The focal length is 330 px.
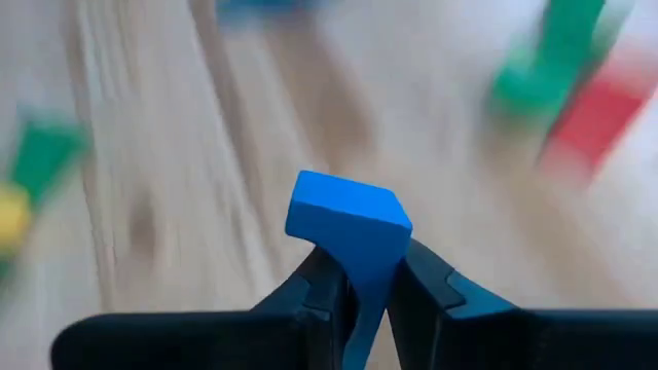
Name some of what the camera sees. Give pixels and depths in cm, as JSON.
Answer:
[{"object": "small blue block", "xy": [349, 218], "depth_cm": 7.9}]

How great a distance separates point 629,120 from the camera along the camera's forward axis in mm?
176

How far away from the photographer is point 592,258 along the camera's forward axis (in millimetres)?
169

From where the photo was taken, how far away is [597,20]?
0.21m

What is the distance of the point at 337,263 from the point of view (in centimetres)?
8.1

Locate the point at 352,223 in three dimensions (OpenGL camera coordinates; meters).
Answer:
(0.004, -0.009, -0.079)

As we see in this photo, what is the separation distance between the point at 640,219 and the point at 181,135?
27.2 centimetres

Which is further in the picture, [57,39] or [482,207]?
[57,39]

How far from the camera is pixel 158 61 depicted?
0.820 ft

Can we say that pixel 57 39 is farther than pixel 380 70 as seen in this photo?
Yes

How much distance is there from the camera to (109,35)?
266 mm

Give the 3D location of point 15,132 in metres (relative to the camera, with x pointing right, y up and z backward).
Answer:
(-0.229, 0.039, -0.237)

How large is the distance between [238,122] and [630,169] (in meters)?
0.23

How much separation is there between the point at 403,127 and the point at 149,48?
0.20 m

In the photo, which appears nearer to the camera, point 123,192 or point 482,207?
point 482,207

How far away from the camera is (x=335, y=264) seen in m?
0.08

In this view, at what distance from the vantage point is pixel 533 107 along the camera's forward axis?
0.18 meters

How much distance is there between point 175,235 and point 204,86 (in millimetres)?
108
